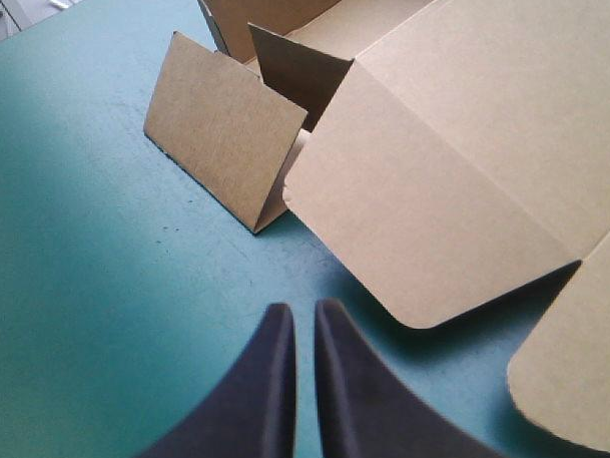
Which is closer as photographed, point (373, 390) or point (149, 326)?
point (373, 390)

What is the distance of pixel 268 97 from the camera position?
359 millimetres

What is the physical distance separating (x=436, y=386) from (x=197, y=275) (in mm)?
178

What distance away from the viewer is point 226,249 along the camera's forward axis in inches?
14.51

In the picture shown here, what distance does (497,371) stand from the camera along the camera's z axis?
11.24 inches

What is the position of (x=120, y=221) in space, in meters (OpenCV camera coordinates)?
(-0.151, -0.006, 0.404)

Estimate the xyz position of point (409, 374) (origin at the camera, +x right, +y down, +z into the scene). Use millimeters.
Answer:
(60, 84, 293)

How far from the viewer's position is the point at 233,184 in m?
0.381

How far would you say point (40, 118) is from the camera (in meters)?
0.508

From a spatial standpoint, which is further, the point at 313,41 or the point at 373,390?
the point at 313,41

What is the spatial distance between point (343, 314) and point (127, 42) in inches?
21.62

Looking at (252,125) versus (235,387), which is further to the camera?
(252,125)

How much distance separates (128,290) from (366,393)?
1.042ft

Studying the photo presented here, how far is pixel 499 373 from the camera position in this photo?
0.934 ft

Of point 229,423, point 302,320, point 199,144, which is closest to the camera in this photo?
point 229,423

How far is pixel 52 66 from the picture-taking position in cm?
56.1

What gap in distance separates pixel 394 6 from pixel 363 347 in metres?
0.478

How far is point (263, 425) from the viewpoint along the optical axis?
70 millimetres

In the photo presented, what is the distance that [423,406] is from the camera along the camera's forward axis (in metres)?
0.076

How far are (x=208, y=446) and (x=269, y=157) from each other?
0.301 m

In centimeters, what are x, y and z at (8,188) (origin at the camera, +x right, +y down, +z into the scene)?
(-27.2, -3.7, 45.4)

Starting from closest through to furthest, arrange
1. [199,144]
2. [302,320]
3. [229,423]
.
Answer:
1. [229,423]
2. [302,320]
3. [199,144]

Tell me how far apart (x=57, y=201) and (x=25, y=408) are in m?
0.179
